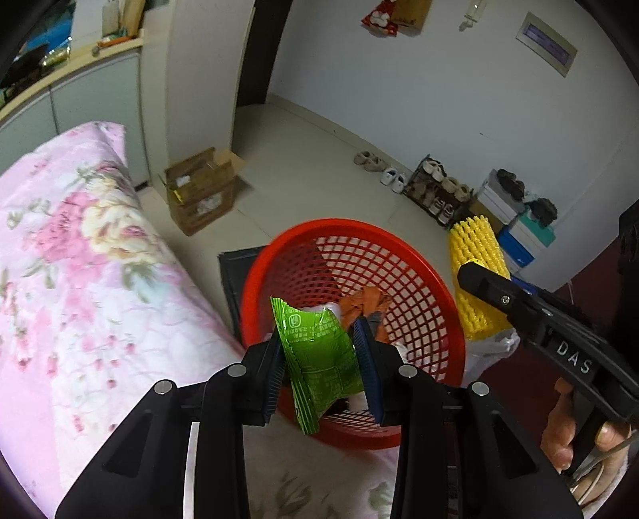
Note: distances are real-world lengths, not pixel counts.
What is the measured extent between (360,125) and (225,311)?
1650mm

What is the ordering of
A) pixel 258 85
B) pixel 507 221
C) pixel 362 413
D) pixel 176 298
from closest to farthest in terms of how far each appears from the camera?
pixel 176 298, pixel 362 413, pixel 507 221, pixel 258 85

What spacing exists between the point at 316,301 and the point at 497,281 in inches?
9.11

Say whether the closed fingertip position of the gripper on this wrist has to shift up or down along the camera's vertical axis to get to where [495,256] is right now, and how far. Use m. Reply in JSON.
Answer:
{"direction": "up", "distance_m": 0.041}

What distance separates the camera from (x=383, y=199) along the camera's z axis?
1466mm

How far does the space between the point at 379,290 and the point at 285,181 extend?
1.17m

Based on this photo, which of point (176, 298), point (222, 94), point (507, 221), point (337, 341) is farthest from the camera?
point (507, 221)

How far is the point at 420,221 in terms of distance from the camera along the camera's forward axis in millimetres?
1453

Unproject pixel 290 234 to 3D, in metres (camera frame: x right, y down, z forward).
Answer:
(-0.024, -0.027, 0.207)

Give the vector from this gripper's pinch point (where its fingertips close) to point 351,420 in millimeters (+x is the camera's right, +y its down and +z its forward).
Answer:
(29, 104, 56)

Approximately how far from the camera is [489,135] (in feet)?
3.73

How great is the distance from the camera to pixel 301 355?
9.6 centimetres

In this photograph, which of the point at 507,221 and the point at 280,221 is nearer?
the point at 280,221

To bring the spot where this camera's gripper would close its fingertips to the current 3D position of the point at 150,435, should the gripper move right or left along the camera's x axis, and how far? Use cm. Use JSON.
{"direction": "left", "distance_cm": 4.5}

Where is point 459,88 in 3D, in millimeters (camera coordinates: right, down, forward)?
(889, -1125, 1062)

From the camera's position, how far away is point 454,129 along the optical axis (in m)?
1.27

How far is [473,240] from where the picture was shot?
5.55 inches

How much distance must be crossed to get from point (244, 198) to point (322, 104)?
4.000ft

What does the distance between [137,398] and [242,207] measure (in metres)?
1.10

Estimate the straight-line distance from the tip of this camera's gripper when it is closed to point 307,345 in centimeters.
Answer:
3.4

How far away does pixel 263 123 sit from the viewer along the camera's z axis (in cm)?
164.2

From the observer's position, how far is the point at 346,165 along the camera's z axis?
1570mm

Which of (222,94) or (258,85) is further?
(258,85)

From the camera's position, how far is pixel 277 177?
4.269 ft

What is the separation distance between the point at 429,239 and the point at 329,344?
1458 millimetres

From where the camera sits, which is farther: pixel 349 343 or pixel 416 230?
pixel 416 230

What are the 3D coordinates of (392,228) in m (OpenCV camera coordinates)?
(0.411, -0.210, 1.331)
